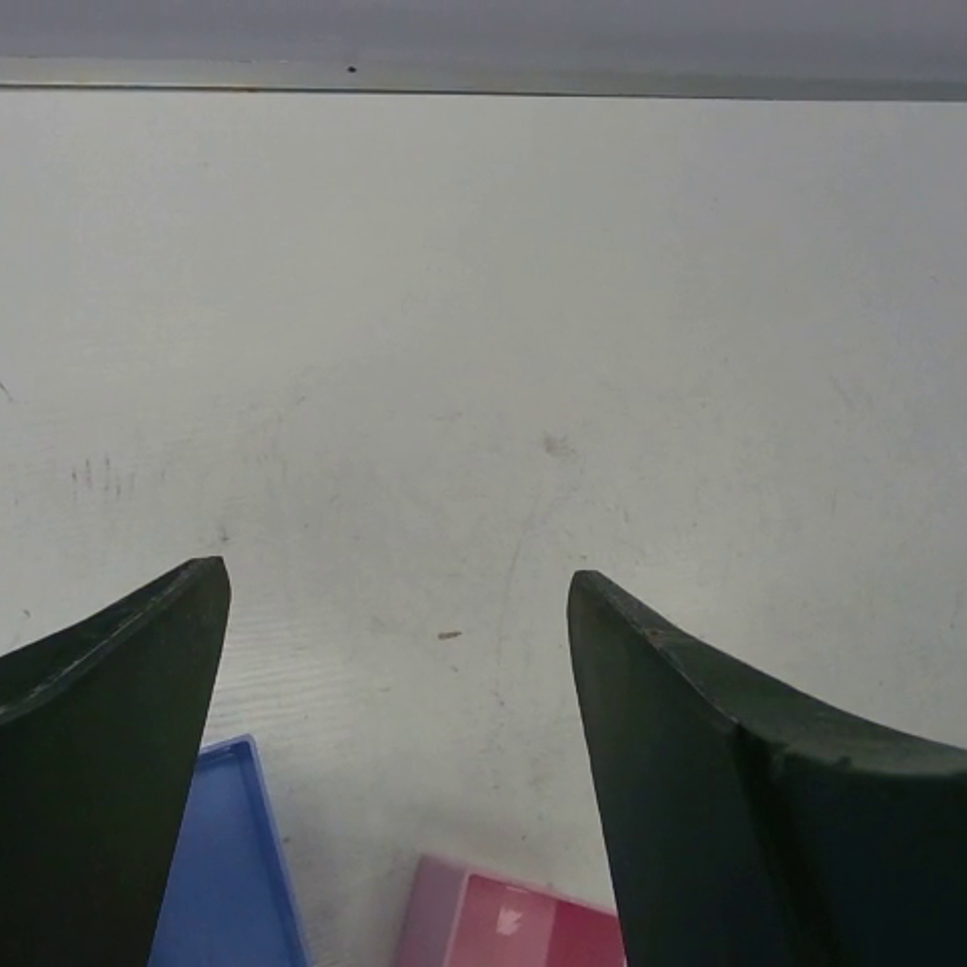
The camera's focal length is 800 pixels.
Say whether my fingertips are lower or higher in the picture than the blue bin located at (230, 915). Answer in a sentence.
In the picture, the fingertips appear higher than the blue bin located at (230, 915).
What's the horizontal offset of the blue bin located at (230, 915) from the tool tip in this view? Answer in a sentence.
I need to move sideways to line up with the blue bin located at (230, 915), and the move is 77 millimeters to the left.
